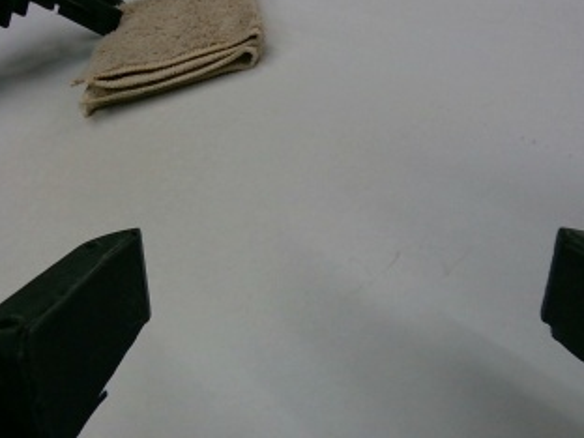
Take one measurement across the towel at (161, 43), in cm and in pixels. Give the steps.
Physical span ≈ 12.6 cm
Endpoints: (88, 65), (259, 14)
Span in pixels = √((259 - 88)² + (65 - 14)²) = 178 px
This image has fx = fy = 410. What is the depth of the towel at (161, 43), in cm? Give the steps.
Distance = focal length · physical span / span in pixels = 410 · 12.6 / 178 = 29.0 cm
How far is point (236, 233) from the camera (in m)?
0.179
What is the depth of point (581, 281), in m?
0.080
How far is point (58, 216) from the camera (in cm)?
21.2
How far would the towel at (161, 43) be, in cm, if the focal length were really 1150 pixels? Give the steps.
Distance = focal length · physical span / span in pixels = 1150 · 12.6 / 178 = 81.4 cm
